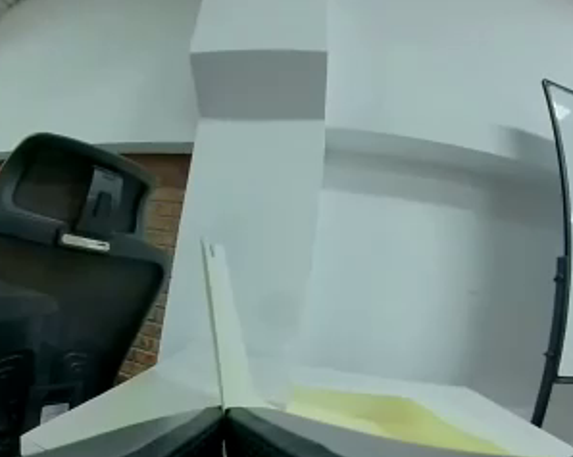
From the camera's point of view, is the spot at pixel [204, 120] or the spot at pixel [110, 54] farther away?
spot at pixel [110, 54]
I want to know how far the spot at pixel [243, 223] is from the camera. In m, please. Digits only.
0.837
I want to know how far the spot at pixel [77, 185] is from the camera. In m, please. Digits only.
0.420
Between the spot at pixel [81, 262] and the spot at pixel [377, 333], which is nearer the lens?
spot at pixel [81, 262]
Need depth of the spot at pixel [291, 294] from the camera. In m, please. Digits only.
0.791
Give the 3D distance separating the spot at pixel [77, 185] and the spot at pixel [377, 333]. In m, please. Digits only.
0.941
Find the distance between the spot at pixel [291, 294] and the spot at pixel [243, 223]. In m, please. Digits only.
0.246
